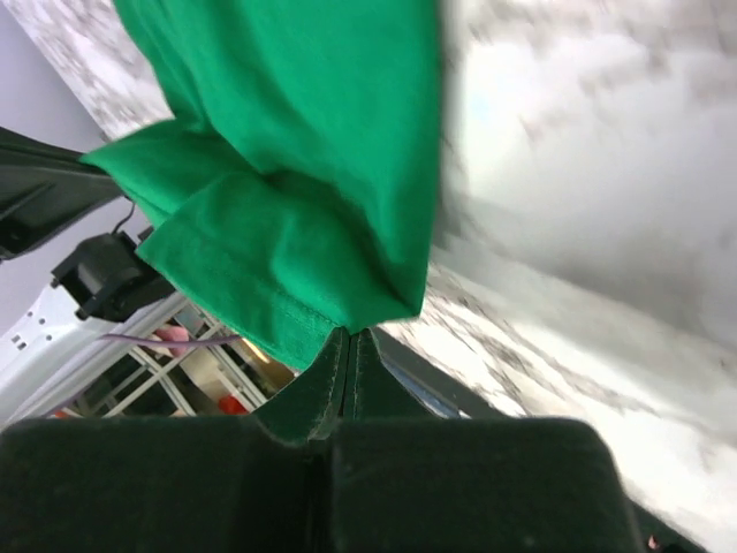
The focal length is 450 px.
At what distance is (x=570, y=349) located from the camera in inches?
6.03

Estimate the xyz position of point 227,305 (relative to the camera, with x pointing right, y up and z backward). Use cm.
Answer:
(-5.5, -1.0, -17.4)

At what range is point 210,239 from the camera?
0.600ft

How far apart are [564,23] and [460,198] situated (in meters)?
0.064

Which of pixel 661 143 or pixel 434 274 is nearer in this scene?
pixel 661 143

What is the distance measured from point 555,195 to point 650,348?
52mm

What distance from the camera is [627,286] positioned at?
11.5 cm

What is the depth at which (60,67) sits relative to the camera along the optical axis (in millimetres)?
529

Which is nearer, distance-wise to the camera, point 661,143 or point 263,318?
point 661,143

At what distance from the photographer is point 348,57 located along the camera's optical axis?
0.124 meters

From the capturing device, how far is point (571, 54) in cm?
8.5

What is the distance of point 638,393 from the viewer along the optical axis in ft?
0.466

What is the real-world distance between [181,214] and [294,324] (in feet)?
0.236

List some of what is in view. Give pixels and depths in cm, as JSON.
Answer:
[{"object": "t-shirt", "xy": [299, 150], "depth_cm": 17.6}]

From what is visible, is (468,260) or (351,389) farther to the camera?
(468,260)

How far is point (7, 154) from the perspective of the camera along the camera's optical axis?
223mm

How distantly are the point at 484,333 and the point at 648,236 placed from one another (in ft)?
0.325

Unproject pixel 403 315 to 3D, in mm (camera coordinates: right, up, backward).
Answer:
(12, -13, -168)
